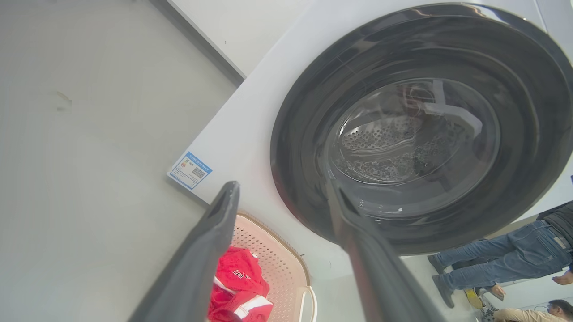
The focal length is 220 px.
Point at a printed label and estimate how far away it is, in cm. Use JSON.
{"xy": [190, 172], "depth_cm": 52.1}
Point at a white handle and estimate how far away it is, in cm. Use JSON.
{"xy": [309, 291], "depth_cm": 52.2}
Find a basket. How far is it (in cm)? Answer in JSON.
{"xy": [285, 272], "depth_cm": 56.1}
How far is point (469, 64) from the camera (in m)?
0.281
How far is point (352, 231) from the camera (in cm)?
7.8
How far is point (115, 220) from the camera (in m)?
0.440
